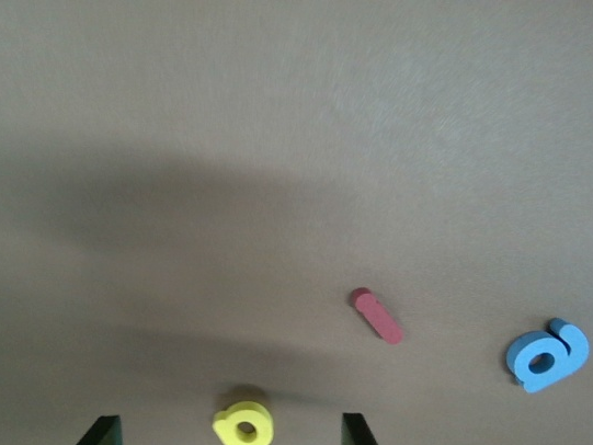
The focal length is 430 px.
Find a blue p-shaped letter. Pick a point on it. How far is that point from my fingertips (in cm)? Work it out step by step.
Where the fingertips would meet: at (233, 428), depth: about 16.4 cm
Blue p-shaped letter: at (543, 358), depth: about 19.1 cm
Forward = object depth - fingertip depth = 19.1 - 16.4 = 2.7 cm
Right of the fingertips: about 13.9 cm
Down from the fingertips: about -2.1 cm
Distance = sqrt(forward^2 + right^2 + down^2) = sqrt(2.7^2 + 13.9^2 + (-2.1)^2) = 14.3 cm
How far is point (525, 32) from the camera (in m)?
0.158
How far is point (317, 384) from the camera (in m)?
0.201
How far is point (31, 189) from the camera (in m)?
0.178
